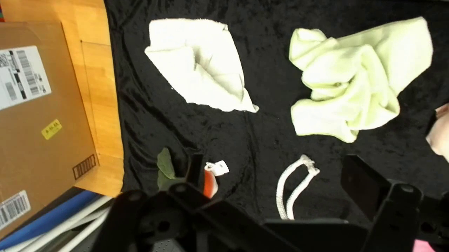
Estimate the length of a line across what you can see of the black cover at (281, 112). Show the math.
Actual size ~ 65.8 cm
Opposite edges: (119, 112), (433, 112)
Apparent size = 433 - 119 = 314 px
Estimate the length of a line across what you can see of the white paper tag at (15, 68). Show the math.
Actual size ~ 10.4 cm
Opposite edges: (9, 49), (26, 101)
Apparent size = sqrt((26 - 9)**2 + (101 - 49)**2) = 55 px
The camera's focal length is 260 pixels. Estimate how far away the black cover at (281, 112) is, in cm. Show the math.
Distance = focal length * actual size / apparent size = 260 * 65.8 / 314 = 54.5 cm
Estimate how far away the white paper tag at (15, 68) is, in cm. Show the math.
Distance = focal length * actual size / apparent size = 260 * 10.4 / 55 = 49.2 cm
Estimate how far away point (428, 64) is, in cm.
40.9
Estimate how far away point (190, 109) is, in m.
0.585
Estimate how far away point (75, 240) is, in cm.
118.5
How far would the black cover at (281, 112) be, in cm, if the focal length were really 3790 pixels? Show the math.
Distance = focal length * actual size / apparent size = 3790 * 65.8 / 314 = 794.2 cm
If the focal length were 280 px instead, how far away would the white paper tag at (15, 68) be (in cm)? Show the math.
Distance = focal length * actual size / apparent size = 280 * 10.4 / 55 = 52.9 cm
